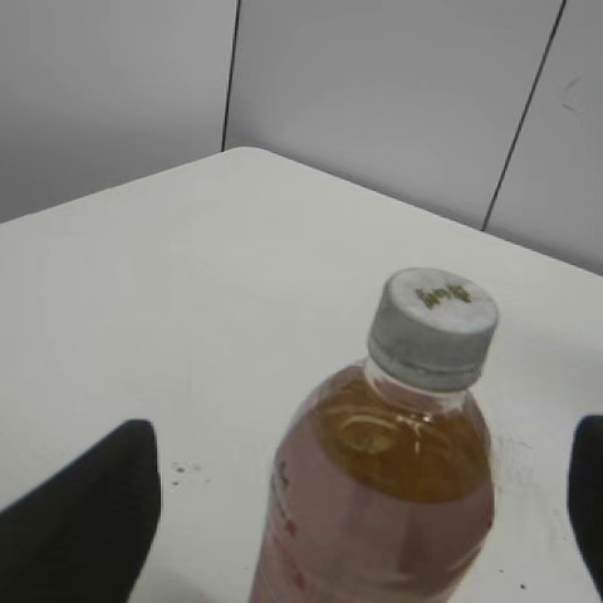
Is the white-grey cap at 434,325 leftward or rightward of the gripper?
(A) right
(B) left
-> (A)
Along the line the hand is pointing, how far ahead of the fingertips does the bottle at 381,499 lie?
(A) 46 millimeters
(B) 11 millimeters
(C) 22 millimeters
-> (C)
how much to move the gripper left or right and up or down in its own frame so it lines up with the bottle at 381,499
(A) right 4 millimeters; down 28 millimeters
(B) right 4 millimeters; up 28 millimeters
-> (A)
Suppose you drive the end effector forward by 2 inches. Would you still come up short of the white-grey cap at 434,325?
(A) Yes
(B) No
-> (B)
